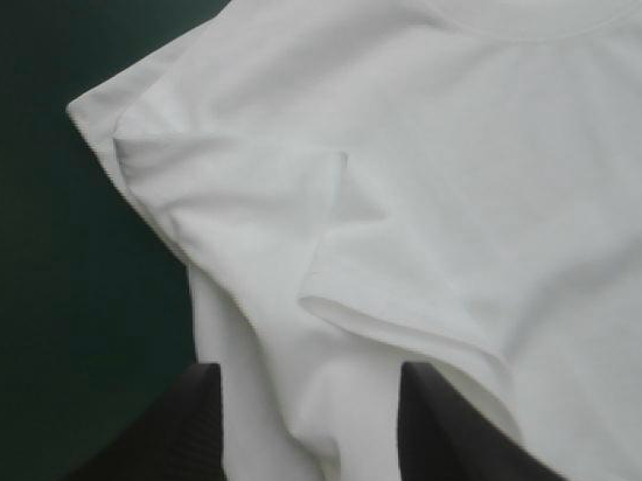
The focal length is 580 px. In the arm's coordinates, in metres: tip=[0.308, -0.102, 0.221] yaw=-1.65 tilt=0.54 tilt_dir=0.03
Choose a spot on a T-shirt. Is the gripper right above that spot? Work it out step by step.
T-shirt: pixel (384, 183)
Where the gripper would land: (334, 375)
Gap right in the picture ≈ 0.027 m
Gap up in the picture ≈ 0.088 m
Picture right, in the arm's axes = (cos(yaw), sin(yaw)) = (cos(-1.65), sin(-1.65)) = (-0.079, -0.997)
Picture up, in the arm's axes = (-sin(yaw), cos(yaw)) = (0.997, -0.079)
Move = gap right · picture right + gap up · picture up = 0.027 · (-0.079, -0.997) + 0.088 · (0.997, -0.079) = (0.086, -0.034) m
New position = tip + move = (0.308, -0.102) + (0.086, -0.034) = (0.394, -0.136) m
Length of the move = √(0.086² + (-0.034)²) = 0.092 m
Lined up (within 0.02 m)? 0.092 ≥ 0.02, so no
